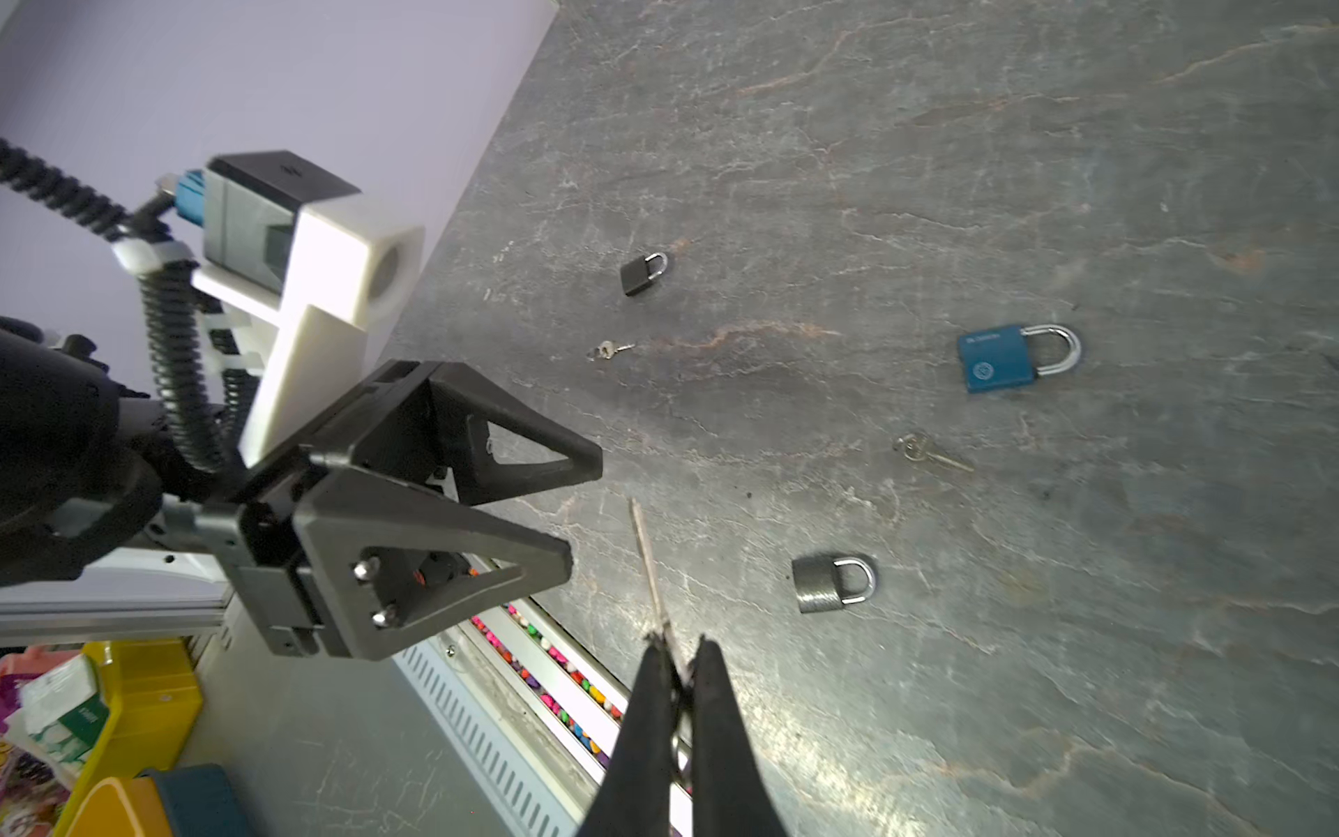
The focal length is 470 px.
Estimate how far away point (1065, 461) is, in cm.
27.6
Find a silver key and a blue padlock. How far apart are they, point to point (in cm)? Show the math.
Silver key: at (918, 448), depth ≈ 31.4 cm
Blue padlock: at (997, 361), depth ≈ 29.4 cm
Offset across the image ≈ 6.6 cm
Depth offset = 31.4 - 29.4 = 2.0 cm
Straight-line distance = √(offset across the image² + depth offset²) = √(6.6² + 2.0²) = 6.9 cm
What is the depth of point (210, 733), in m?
0.579
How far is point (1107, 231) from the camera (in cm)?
30.0
